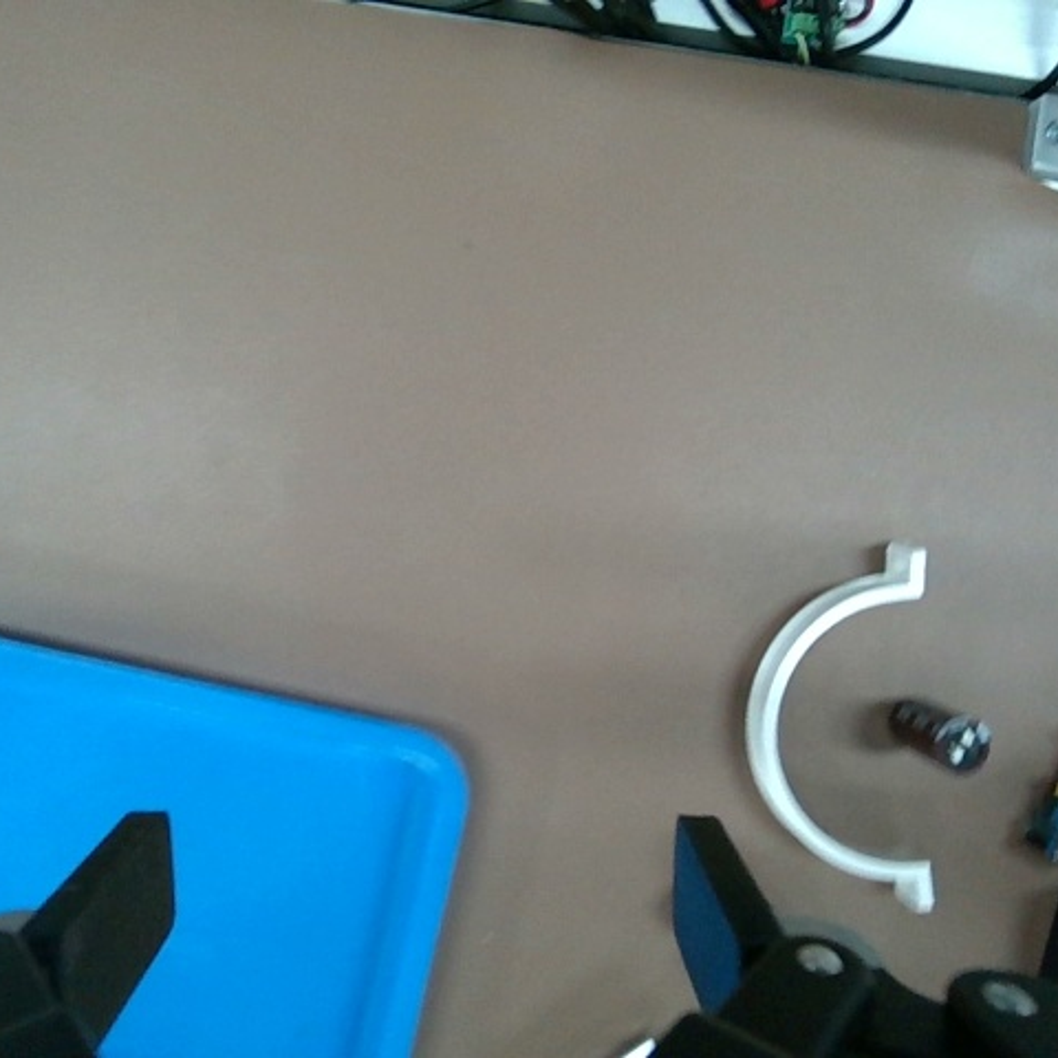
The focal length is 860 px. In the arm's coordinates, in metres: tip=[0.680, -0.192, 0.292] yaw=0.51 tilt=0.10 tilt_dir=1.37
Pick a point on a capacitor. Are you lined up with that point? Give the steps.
Capacitor: at (951, 737)
Where the gripper would land: (424, 645)
Offset right in the picture ≈ 0.266 m
Offset up in the picture ≈ -0.049 m
Picture right, in the arm's axes = (cos(yaw), sin(yaw)) = (cos(0.51), sin(0.51)) = (0.873, 0.488)
Picture up, in the arm's axes = (-sin(yaw), cos(yaw)) = (-0.488, 0.873)
Move = offset right · picture right + offset up · picture up = 0.266 · (0.873, 0.488) + (-0.049) · (-0.488, 0.873) = (0.256, 0.087) m
Target = tip + move = (0.680, -0.192) + (0.256, 0.087) = (0.936, -0.105) m
Length of the move = √(0.256² + 0.087²) = 0.270 m
Lined up (within 0.02 m)? 0.270 ≥ 0.02, so no
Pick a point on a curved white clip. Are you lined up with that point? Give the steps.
Curved white clip: at (902, 583)
Where the gripper would land: (424, 645)
Offset right in the picture ≈ 0.254 m
Offset up in the picture ≈ 0.028 m
Picture right, in the arm's axes = (cos(yaw), sin(yaw)) = (cos(0.51), sin(0.51)) = (0.873, 0.488)
Picture up, in the arm's axes = (-sin(yaw), cos(yaw)) = (-0.488, 0.873)
Move = offset right · picture right + offset up · picture up = 0.254 · (0.873, 0.488) + 0.028 · (-0.488, 0.873) = (0.208, 0.148) m
Target = tip + move = (0.680, -0.192) + (0.208, 0.148) = (0.888, -0.044) m
Length of the move = √(0.208² + 0.148²) = 0.255 m
Lined up (within 0.02 m)? 0.255 ≥ 0.02, so no
